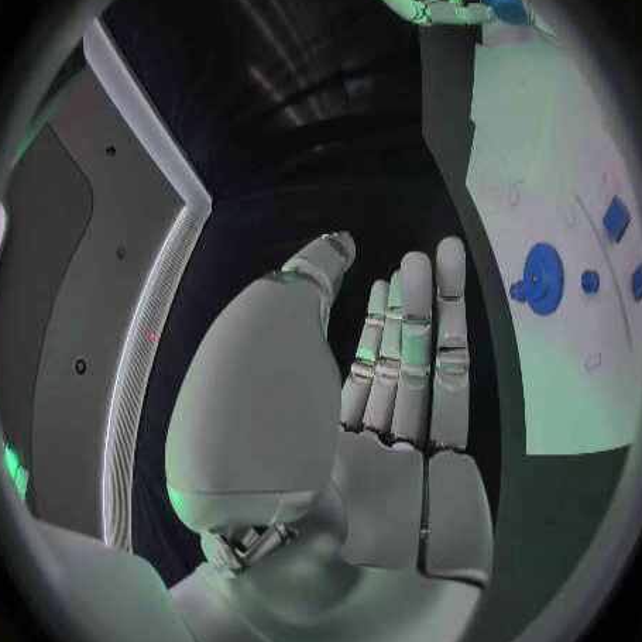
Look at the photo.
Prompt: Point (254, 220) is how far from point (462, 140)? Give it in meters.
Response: 1.290 m

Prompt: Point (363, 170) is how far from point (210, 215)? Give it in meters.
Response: 1.480 m

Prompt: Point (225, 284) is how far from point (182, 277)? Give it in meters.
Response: 0.645 m

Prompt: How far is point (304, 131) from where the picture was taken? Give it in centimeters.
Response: 117.3 cm

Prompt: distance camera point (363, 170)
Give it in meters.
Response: 1.052 m

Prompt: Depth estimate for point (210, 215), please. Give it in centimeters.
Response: 161.3 cm

